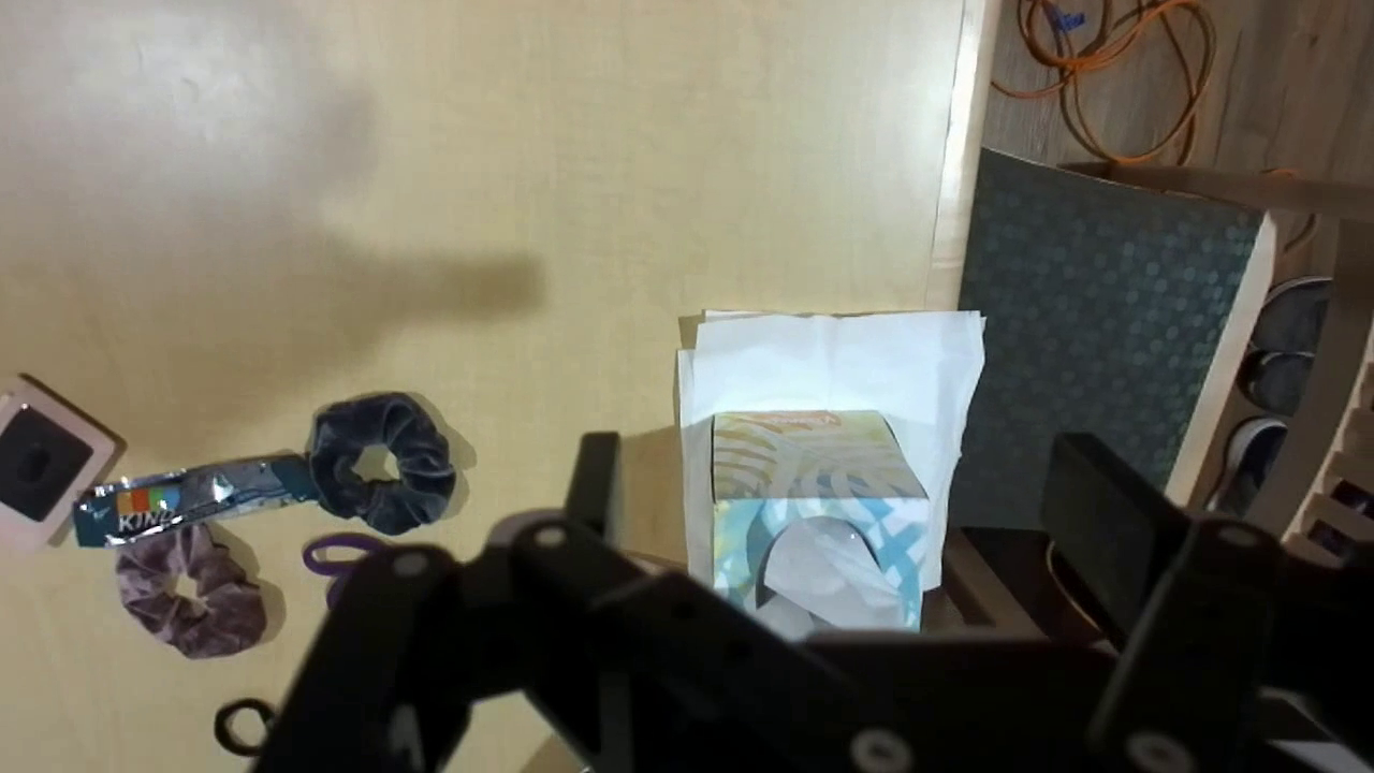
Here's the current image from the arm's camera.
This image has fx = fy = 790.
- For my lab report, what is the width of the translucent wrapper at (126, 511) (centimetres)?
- Maybe 3.7 cm.
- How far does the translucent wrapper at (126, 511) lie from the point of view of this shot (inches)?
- 20.8 in, roughly.
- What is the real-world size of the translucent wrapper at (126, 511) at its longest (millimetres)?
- 162 mm, roughly.
